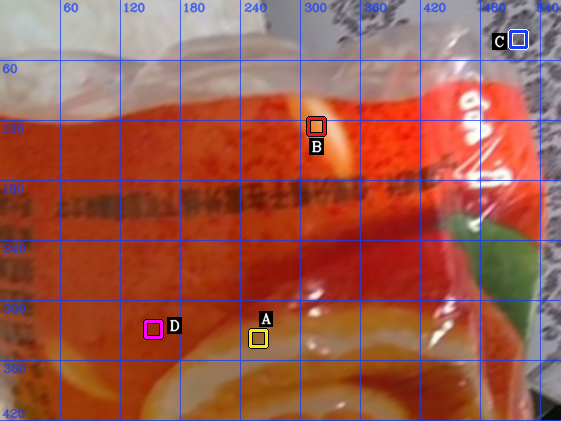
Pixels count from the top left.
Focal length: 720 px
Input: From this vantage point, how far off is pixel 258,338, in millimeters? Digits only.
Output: 67
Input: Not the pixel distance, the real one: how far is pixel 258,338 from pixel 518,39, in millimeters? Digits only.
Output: 606
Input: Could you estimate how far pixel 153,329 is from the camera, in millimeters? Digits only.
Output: 68
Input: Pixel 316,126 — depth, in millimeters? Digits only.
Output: 67
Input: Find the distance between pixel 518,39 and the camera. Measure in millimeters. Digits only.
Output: 613
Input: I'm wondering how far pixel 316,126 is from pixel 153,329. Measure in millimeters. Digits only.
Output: 24
